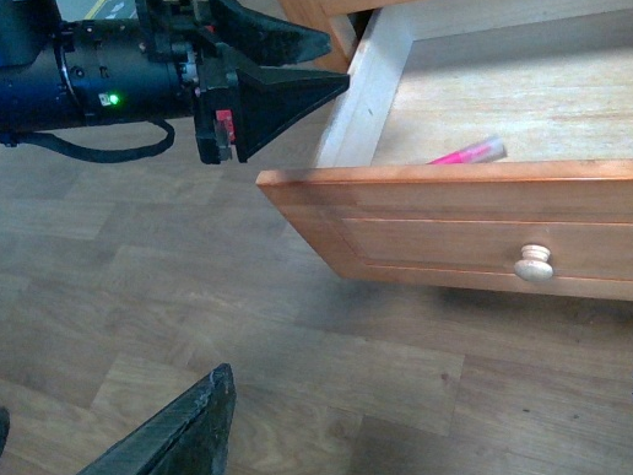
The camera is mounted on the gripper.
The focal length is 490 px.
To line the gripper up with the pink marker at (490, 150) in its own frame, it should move 8.0 centimeters to the right and 5.2 centimeters down.
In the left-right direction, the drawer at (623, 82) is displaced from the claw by 19.2 centimeters to the right.
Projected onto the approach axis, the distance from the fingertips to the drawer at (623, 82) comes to 35.9 centimeters.
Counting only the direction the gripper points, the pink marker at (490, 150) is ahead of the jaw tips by 33.6 centimeters.
